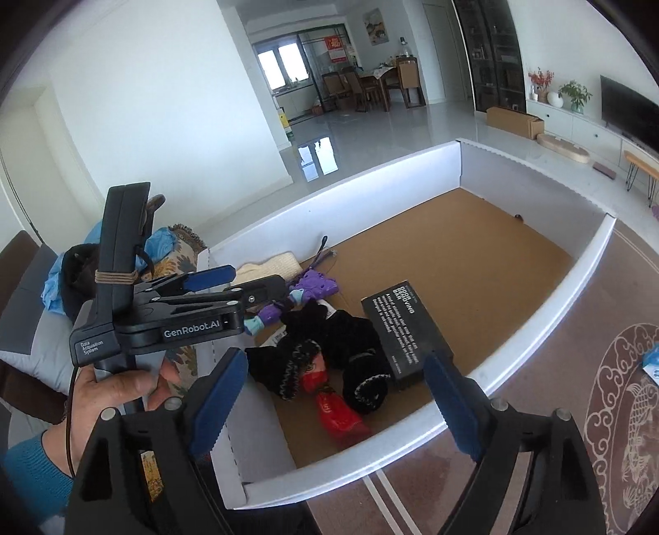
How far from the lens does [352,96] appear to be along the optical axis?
3759 millimetres

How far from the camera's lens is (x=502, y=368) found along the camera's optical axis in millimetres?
129

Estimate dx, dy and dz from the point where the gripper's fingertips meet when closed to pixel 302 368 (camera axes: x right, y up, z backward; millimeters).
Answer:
(-32, -47, -105)

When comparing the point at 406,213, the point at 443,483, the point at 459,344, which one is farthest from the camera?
the point at 406,213

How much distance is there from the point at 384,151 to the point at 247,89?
1331 millimetres

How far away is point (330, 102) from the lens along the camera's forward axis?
418.9cm

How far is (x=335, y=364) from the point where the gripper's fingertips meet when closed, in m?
0.133

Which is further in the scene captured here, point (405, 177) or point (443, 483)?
point (405, 177)

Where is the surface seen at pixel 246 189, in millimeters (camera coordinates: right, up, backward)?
(-696, 739, -1826)

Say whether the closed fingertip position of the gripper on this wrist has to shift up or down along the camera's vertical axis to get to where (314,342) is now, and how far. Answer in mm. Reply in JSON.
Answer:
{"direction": "down", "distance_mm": 22}

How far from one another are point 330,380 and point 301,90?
5.501 m

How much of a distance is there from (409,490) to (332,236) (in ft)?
1.222

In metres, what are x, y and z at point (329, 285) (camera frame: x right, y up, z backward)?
(-0.005, -0.004, -0.321)

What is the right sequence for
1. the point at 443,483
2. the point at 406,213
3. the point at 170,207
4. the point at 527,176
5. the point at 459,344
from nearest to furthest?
the point at 443,483 → the point at 459,344 → the point at 527,176 → the point at 406,213 → the point at 170,207

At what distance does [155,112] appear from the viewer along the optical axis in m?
1.125

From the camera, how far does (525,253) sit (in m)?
0.294

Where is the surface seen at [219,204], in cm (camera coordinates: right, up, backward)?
(-91.3, 62.4, -181.0)

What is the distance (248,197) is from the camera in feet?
6.197

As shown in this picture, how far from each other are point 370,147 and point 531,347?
2.528 metres

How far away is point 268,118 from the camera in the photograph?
272.0cm

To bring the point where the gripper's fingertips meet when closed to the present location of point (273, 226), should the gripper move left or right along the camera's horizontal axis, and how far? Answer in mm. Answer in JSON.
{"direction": "left", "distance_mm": 92}

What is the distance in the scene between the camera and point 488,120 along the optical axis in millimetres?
2046

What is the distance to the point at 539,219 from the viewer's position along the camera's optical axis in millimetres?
301

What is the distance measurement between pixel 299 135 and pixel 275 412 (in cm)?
401.0

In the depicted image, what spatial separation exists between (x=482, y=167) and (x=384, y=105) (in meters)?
4.062

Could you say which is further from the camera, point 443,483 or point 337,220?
point 337,220

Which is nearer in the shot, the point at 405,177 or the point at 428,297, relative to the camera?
the point at 428,297
